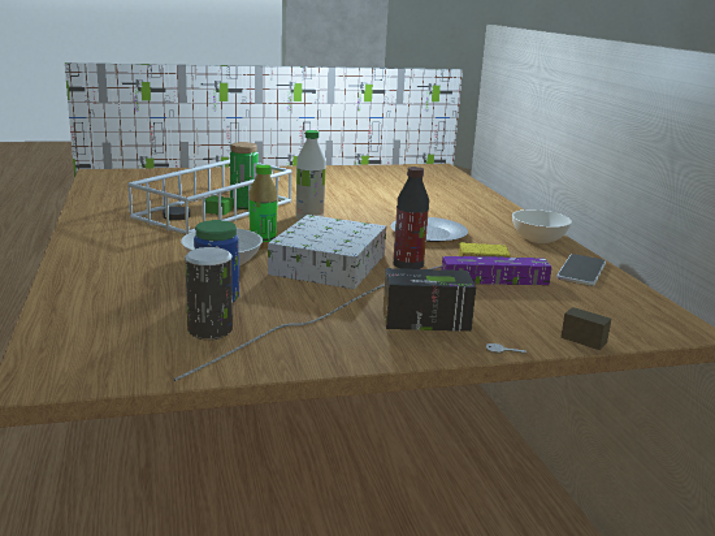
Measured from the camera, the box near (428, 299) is 1.10 meters away.
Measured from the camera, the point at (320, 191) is 1.58 meters away.
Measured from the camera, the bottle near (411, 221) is 1.32 meters away.
